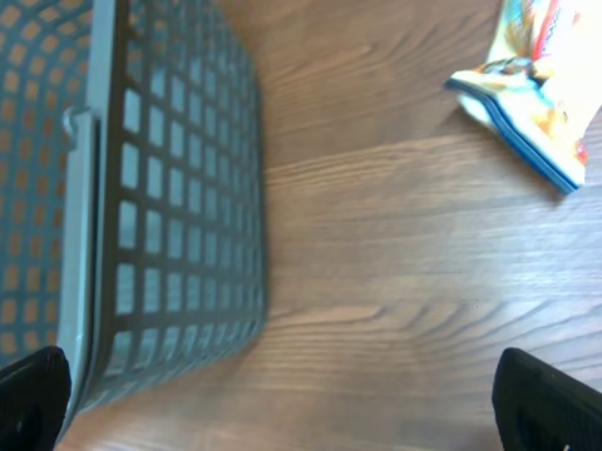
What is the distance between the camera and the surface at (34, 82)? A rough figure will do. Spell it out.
eighteen inches
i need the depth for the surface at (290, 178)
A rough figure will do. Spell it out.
eighteen inches
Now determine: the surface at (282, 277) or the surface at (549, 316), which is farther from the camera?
the surface at (282, 277)
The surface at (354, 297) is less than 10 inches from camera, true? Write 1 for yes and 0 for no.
0
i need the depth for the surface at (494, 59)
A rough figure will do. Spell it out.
fifteen inches
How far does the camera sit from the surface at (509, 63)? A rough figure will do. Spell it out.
thirteen inches
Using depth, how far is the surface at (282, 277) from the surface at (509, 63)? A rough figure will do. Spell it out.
eleven inches
